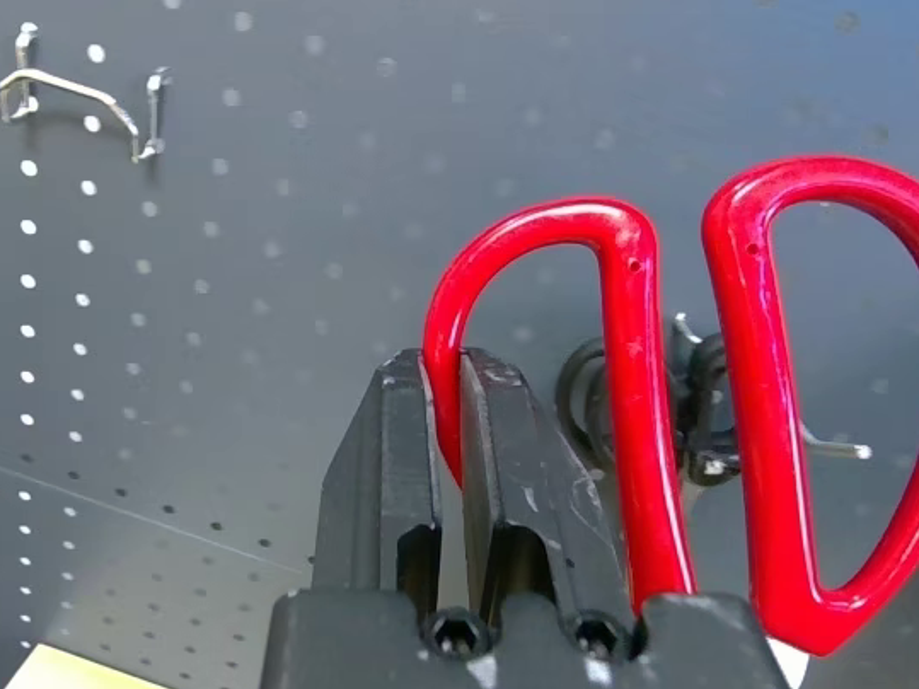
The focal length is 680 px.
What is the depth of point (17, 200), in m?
0.259
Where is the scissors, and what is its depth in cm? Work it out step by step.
Pixel: (812, 616)
Endpoints: (822, 156), (822, 654)
Size in the image = 654 − 156 = 498 px
True size ≈ 8.0 cm
Depth = focal length × true size ÷ size in the image = 680 × 8.0 ÷ 498 = 10.9 cm
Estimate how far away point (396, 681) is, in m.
0.056
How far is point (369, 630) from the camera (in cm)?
6.1
